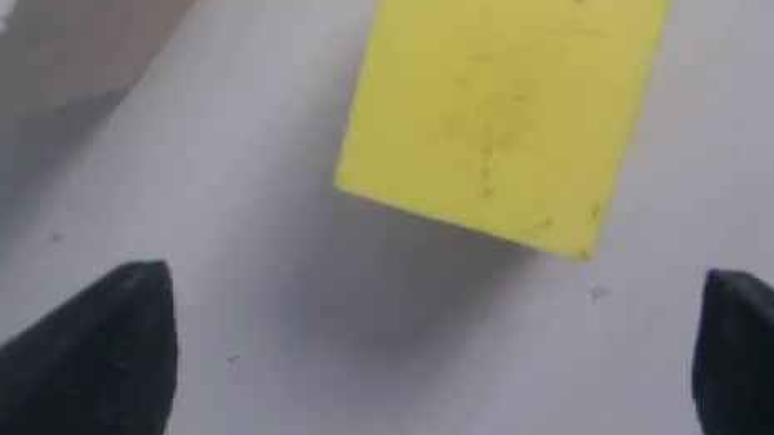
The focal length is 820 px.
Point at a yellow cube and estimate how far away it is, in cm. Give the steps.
Location: (503, 77)
Opposite edges: (366, 56), (631, 123)
Apparent size = √((631 − 366)² + (123 − 56)²) = 273 px
True size ≈ 5.7 cm
Depth = focal length × true size / apparent size = 820 × 5.7 / 273 = 17.1 cm
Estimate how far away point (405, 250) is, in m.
0.246
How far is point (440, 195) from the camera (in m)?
0.176
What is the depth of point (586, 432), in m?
0.244
